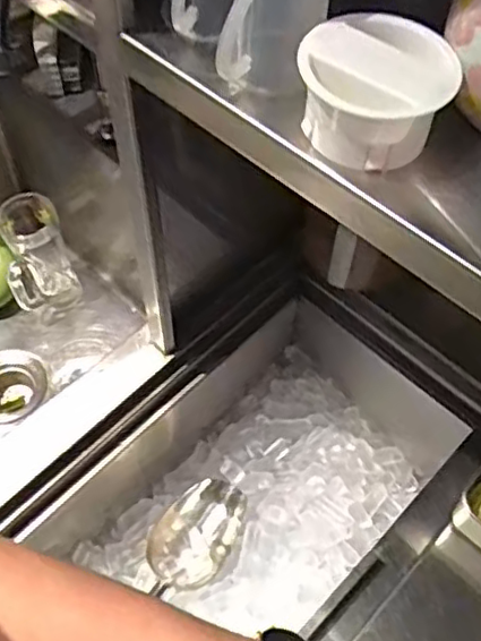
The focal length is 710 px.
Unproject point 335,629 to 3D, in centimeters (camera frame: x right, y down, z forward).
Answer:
(7.9, 25.7, 57.7)

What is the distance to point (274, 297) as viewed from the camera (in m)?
0.765

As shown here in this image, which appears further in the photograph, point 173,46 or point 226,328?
point 226,328

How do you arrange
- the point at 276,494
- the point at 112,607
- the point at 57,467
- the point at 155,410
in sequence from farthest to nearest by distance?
the point at 276,494 → the point at 155,410 → the point at 57,467 → the point at 112,607

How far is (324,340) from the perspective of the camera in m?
0.873

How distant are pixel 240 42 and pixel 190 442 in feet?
1.866

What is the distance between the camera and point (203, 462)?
0.843 metres

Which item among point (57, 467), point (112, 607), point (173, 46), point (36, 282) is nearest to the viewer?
point (112, 607)

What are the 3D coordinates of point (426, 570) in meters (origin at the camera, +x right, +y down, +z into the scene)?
(0.159, 0.214, 0.598)

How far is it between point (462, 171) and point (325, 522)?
0.520 meters

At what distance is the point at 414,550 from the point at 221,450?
30.2cm

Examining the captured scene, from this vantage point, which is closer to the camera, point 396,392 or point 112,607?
point 112,607

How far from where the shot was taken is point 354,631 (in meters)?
0.576

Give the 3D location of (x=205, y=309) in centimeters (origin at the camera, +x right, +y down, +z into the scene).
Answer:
(-3.6, -1.1, 73.5)

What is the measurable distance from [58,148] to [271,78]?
783 millimetres

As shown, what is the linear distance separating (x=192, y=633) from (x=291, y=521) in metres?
0.439

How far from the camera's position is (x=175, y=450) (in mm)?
829

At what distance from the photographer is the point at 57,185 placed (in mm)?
1212

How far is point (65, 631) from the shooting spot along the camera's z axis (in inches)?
13.29

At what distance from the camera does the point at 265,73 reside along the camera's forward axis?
1.216ft

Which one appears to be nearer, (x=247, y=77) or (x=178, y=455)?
(x=247, y=77)

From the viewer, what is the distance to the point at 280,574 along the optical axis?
743 mm

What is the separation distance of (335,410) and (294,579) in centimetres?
21.6
